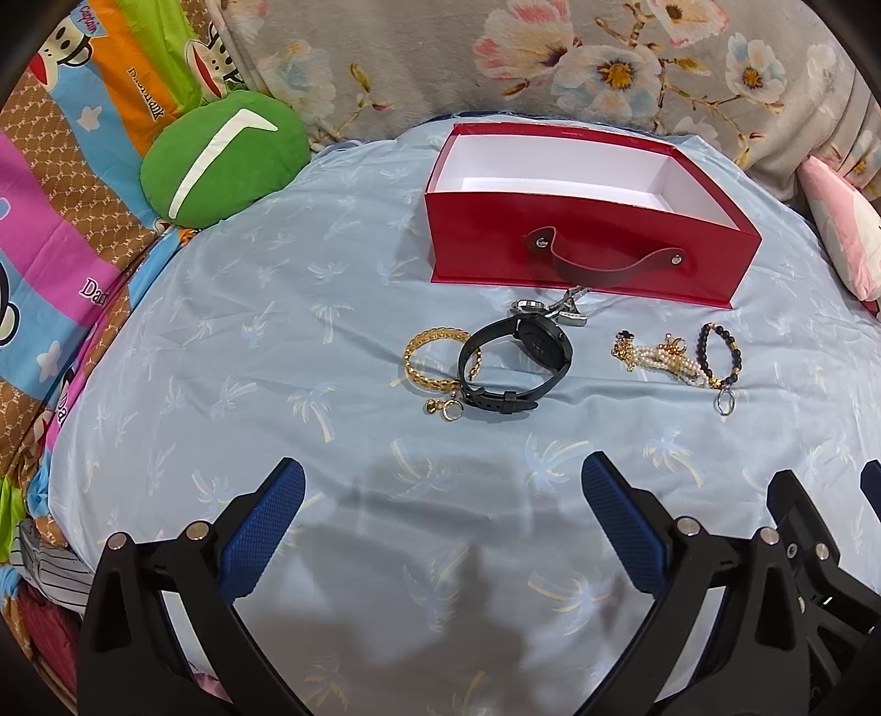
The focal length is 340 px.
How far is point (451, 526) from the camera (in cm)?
18.3
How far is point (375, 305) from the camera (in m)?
0.303
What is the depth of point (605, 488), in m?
0.089
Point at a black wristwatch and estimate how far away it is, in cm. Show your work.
Location: (545, 344)
Opposite edges: (506, 318), (524, 411)
Span in pixels = √((524 - 506)² + (411 - 318)²) = 95 px
Actual span ≈ 6.6 cm
Distance = focal length · actual span / span in pixels = 340 · 6.6 / 95 = 23.6 cm
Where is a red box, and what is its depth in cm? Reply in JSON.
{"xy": [527, 205], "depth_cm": 23.9}
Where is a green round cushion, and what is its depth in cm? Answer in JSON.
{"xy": [234, 150], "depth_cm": 46.8}
